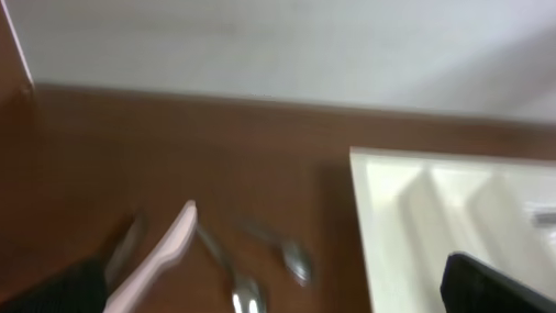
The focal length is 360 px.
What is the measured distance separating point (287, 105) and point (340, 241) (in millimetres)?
312

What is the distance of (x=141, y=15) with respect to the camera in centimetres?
58.8

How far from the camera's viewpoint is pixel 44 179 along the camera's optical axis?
1.495 feet

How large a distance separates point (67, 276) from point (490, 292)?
0.09m

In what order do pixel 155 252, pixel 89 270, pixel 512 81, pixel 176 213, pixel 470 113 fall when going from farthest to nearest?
pixel 470 113 > pixel 512 81 > pixel 176 213 > pixel 155 252 > pixel 89 270

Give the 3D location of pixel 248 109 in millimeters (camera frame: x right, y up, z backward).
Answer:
(-51, 83, -624)

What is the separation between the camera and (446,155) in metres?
0.53

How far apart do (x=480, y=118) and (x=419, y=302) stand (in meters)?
0.42

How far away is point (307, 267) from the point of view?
359 mm

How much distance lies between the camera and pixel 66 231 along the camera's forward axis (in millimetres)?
389

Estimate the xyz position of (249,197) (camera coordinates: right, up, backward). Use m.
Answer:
(-0.035, -0.050, -0.445)

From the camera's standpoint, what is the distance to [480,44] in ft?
1.83

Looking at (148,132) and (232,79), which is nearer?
(148,132)

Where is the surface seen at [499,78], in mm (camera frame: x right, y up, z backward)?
(369, 130, -588)

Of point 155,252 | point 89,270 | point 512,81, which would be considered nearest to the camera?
point 89,270

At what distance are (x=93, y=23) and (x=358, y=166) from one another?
0.51 metres

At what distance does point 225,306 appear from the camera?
1.069ft

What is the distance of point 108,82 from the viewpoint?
66.8 cm

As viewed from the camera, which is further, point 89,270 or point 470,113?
point 470,113

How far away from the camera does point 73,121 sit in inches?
22.49

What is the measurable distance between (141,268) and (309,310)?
0.17 m

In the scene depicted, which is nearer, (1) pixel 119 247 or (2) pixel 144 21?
(1) pixel 119 247

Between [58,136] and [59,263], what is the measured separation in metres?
0.25
